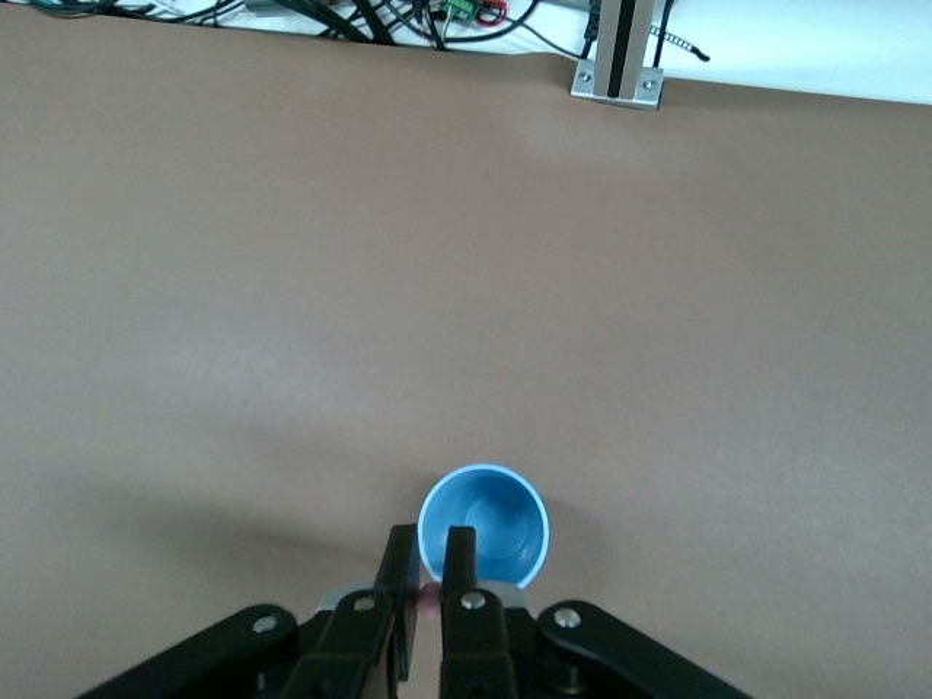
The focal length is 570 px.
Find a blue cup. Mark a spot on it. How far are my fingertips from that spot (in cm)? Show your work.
Where the fingertips would meet: at (432, 556), depth ≈ 16.4 cm
Blue cup: at (487, 498), depth ≈ 40.7 cm
Forward = object depth - fingertip depth = 40.7 - 16.4 = 24.3 cm
Right of the fingertips ≈ 2.3 cm
Down from the fingertips ≈ 4.6 cm
Distance = √(forward² + right² + down²) = √(24.3² + 2.3² + 4.6²) = 24.8 cm
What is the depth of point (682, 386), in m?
0.437
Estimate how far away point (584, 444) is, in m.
0.433
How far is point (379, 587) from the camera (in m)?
0.124
